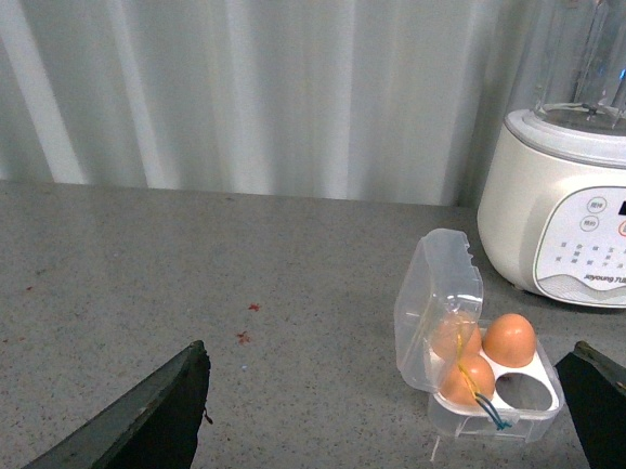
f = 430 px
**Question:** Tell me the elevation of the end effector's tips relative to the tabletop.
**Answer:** 209 mm.

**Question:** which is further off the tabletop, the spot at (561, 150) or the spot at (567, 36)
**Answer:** The spot at (567, 36).

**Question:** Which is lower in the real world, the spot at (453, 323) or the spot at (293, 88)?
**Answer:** The spot at (453, 323).

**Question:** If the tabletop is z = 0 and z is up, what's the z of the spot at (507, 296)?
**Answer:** 0 mm.

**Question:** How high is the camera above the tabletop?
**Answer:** 280 mm.

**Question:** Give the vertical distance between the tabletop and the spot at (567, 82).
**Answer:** 215 mm.

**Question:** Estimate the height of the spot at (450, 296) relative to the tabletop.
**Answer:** 129 mm.

